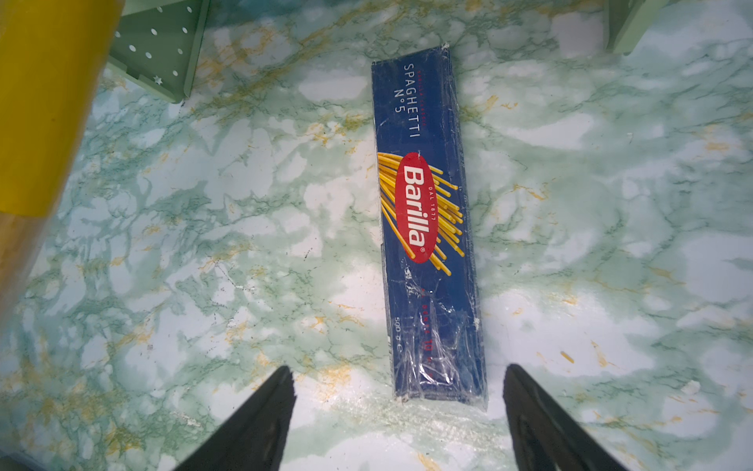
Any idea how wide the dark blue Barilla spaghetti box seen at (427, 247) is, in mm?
66

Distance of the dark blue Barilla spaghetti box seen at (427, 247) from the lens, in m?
0.195

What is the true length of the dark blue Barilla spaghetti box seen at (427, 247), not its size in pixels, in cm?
25.9

